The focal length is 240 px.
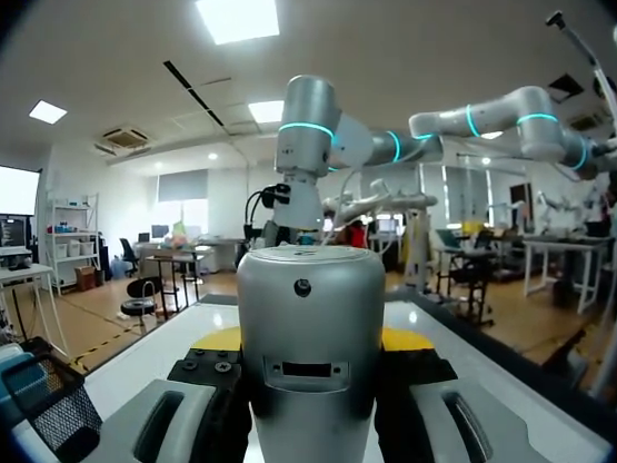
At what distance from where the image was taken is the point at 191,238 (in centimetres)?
221.1

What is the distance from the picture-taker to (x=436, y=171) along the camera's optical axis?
463.9cm

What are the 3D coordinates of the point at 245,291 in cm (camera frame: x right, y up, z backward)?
(-2.1, -2.0, -7.4)

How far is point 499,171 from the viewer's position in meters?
3.69

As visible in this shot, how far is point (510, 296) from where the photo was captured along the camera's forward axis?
215.5cm

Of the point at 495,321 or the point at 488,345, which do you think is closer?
the point at 488,345

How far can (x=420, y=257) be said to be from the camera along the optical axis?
2.07 metres

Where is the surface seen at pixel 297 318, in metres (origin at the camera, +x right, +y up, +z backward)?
(-0.003, -0.026, -0.066)

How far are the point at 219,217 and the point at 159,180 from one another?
1.80 m

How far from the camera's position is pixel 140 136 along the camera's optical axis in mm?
3022

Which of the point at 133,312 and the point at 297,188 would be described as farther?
the point at 133,312

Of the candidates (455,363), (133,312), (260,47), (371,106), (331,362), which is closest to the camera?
(331,362)

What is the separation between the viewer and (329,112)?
0.38 metres

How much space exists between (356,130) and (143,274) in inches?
175.59

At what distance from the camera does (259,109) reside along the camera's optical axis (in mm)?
2909

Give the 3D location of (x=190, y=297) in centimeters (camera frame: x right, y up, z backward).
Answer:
(-158.8, -89.2, -280.3)

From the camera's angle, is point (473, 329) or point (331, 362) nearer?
point (331, 362)

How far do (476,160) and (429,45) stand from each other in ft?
10.88

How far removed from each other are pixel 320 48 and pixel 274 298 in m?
2.42

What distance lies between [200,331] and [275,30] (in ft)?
6.96

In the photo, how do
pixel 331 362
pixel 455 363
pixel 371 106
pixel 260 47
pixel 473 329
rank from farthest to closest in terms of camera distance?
pixel 371 106 → pixel 260 47 → pixel 473 329 → pixel 455 363 → pixel 331 362

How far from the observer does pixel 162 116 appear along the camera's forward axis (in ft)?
8.62

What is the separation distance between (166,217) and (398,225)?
5152mm
